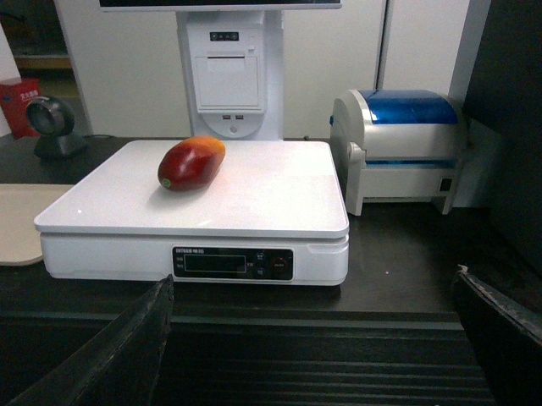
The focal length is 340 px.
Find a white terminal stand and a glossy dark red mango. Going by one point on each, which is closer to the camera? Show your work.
White terminal stand: at (229, 76), depth ≈ 58.8 cm
Glossy dark red mango: at (190, 163), depth ≈ 40.8 cm
Depths: 40.8 < 58.8
Answer: glossy dark red mango
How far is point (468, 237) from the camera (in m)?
0.493
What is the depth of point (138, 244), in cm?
37.6
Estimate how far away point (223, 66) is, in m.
0.581
